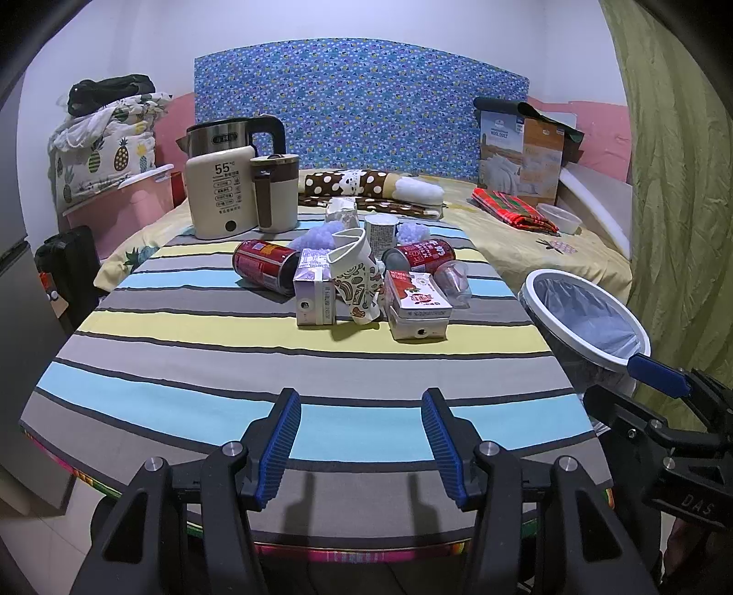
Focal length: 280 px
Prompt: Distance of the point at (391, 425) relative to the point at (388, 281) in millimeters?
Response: 145 mm

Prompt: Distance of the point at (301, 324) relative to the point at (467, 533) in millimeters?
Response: 224 mm

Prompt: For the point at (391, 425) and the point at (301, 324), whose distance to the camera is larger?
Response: the point at (301, 324)

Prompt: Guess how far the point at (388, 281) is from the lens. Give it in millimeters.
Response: 278 mm

